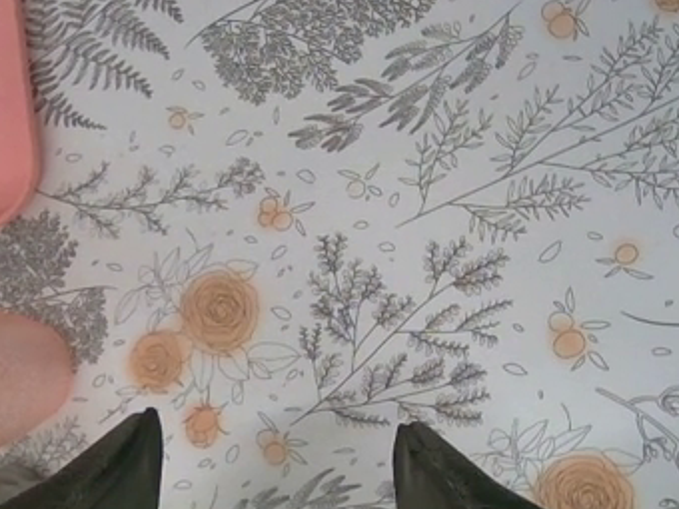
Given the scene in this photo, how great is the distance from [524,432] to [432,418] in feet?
0.128

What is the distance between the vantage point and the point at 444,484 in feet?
0.349

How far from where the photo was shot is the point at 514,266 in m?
0.339

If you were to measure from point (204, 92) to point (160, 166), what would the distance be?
1.60 inches

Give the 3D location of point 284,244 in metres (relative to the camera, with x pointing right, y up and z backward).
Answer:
(-0.026, 0.004, -0.363)

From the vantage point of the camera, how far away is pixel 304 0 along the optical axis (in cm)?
36.6

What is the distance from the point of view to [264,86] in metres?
0.369

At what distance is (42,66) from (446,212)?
0.709ft

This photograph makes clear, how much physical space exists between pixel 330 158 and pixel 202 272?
80mm

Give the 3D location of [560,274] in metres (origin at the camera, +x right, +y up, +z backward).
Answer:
(0.091, -0.009, -0.334)

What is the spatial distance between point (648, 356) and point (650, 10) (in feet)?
0.453

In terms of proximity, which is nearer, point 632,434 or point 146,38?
point 632,434

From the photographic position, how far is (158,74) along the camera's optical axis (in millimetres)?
381

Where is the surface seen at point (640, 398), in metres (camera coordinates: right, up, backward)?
(0.122, -0.059, -0.324)

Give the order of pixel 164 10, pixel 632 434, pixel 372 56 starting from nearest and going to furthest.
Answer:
pixel 632 434 < pixel 372 56 < pixel 164 10

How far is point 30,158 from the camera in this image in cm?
38.4

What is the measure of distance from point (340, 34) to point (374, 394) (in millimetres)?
161

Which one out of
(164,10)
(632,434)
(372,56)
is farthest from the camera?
(164,10)

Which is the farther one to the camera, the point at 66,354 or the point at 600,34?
the point at 66,354

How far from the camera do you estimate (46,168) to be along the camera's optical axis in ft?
1.293

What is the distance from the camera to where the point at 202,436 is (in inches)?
14.47

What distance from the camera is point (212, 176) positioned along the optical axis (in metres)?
0.373

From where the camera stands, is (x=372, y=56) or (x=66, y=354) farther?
(x=66, y=354)
